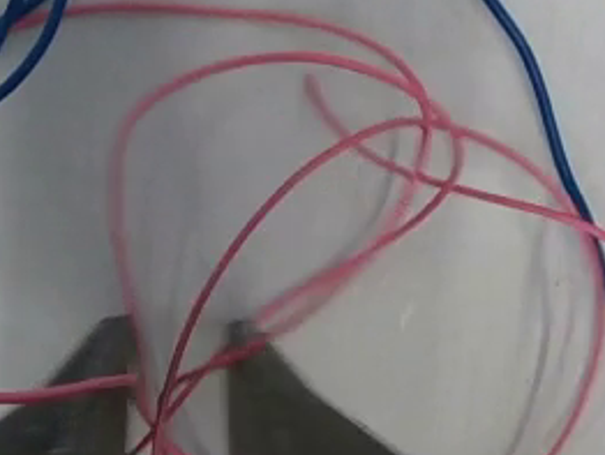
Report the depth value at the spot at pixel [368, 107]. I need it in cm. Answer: 14.6 centimetres
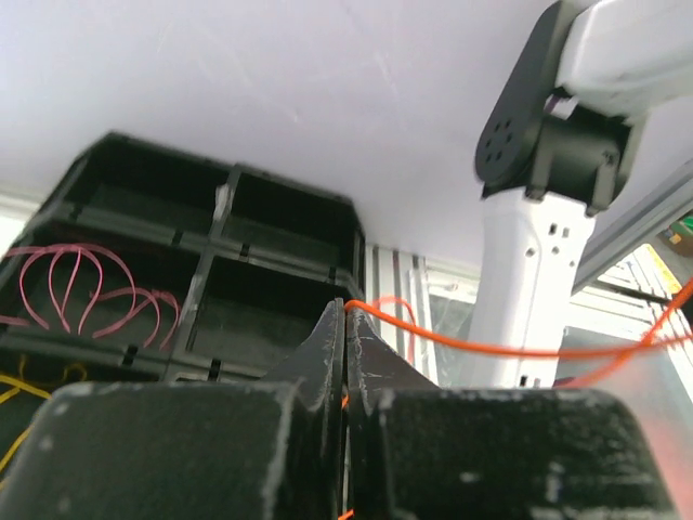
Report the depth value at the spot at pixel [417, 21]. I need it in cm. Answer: 35.3 centimetres
